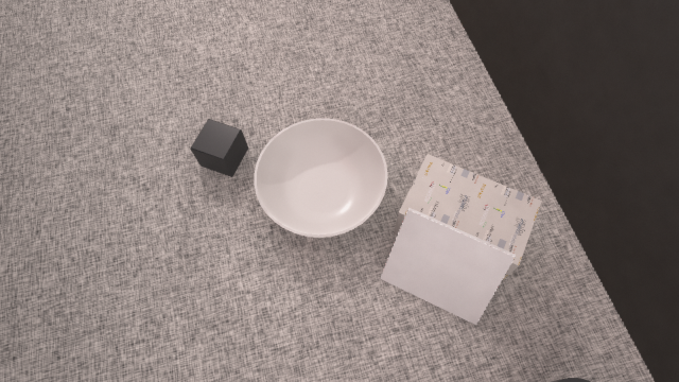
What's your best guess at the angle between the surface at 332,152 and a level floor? 36 degrees
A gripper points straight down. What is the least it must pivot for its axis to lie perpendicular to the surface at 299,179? 4 degrees
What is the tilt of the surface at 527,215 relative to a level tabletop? 0 degrees
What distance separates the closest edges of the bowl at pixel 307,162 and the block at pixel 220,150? 1.5 inches
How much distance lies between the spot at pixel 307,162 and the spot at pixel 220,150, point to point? 4.5 inches
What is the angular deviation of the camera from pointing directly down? 26 degrees
